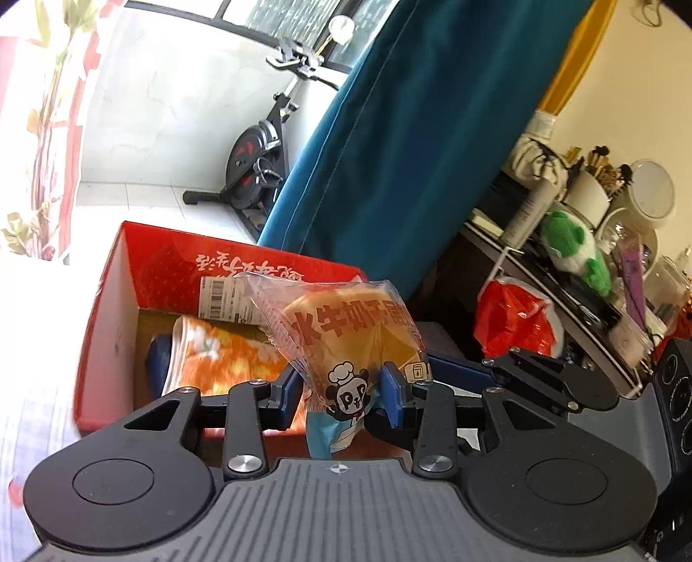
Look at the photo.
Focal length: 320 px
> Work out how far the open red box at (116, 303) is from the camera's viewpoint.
24 cm.
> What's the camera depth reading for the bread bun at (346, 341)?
14 cm.
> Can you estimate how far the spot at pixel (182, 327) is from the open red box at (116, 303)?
7 cm.
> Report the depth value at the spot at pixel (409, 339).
16 cm.
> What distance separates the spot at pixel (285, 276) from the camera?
39 cm.
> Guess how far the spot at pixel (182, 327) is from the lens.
29 cm.
